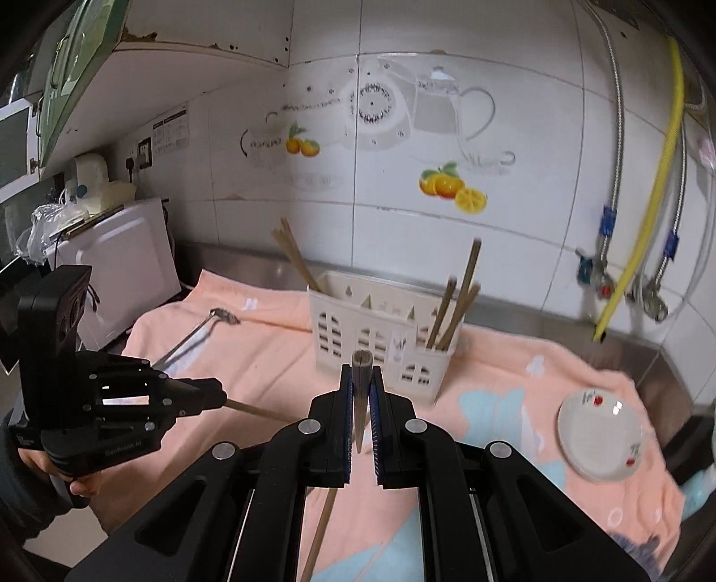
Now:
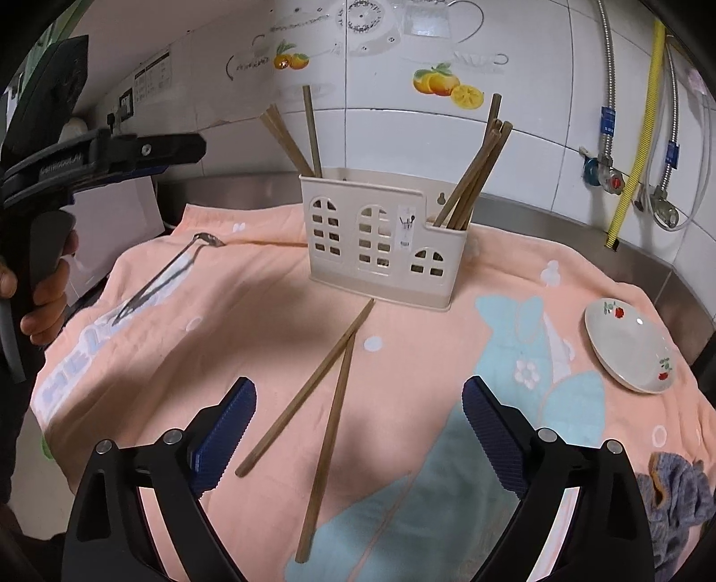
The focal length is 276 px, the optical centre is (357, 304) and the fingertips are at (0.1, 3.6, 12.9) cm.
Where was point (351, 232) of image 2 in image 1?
[351, 343]
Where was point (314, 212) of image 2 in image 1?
[320, 321]
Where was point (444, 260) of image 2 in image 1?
[430, 373]
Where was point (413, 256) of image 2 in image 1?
[404, 368]
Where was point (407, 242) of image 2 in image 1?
[399, 358]
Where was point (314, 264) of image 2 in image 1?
[319, 360]
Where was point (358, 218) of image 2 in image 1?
[358, 334]
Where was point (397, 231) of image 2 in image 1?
[391, 349]
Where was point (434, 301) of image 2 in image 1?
[421, 401]
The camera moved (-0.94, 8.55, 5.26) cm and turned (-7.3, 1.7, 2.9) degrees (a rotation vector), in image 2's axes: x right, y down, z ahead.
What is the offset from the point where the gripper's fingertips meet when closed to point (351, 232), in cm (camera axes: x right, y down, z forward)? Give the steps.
Same point in image 1: (351, 343)
Lens distortion: small
With the camera's turn undone = (351, 343) rotated by (7.3, -1.7, -2.9) degrees = (344, 308)
Shift in y = 308 − 232 = 76 px
Pixels from centre = 308 − 304 = 4 px
Depth = (focal length × move down − pixels from centre × move ahead) ÷ shift = (276 × 8.55 − 4 × 5.26) ÷ 76 = (2359.8 − 21.04) ÷ 76 = 2338.76 ÷ 76 = 30.8 cm
Right of the camera ≈ -0.7 cm
Down from the camera ≈ -8.3 cm
Offset = (right, down, depth) − fingertips = (-0.7, -8.3, 30.8) − (0.1, 3.6, 12.9) = (-0.8, -11.9, 17.9) cm
Would closing now pinch that exact spot? no
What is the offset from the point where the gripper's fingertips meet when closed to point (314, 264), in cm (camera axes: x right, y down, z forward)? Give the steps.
Same point in image 1: (319, 360)
Lens distortion: small
With the camera's turn undone = (319, 360) rotated by (7.3, -1.7, -2.9) degrees = (313, 326)
Shift in y = 326 − 264 = 62 px
Pixels from centre = 326 − 304 = 22 px
Depth = (focal length × move down − pixels from centre × move ahead) ÷ shift = (276 × 8.55 − 22 × 5.26) ÷ 62 = (2359.8 − 115.72) ÷ 62 = 2244.08 ÷ 62 = 36.2 cm
Right of the camera = (x − centre x) × depth ÷ focal length = (314 − 357) × 36.2 ÷ 276 = -5.6 cm
Down from the camera = (y − centre y) × depth ÷ focal length = (264 − 304) × 36.2 ÷ 276 = -5.2 cm
Offset = (right, down, depth) − fingertips = (-5.6, -5.2, 36.2) − (0.1, 3.6, 12.9) = (-5.7, -8.8, 23.3) cm
Would closing now pinch that exact spot? no
